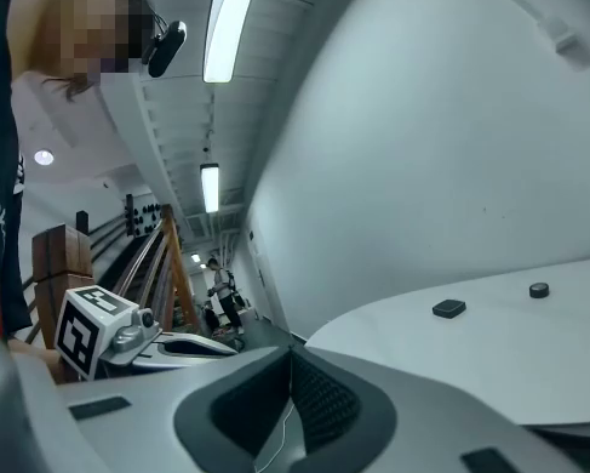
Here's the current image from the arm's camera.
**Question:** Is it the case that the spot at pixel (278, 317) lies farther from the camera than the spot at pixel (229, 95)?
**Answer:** yes

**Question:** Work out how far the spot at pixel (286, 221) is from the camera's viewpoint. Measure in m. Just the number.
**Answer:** 1.92

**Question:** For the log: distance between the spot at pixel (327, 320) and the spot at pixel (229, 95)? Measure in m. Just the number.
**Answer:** 2.28

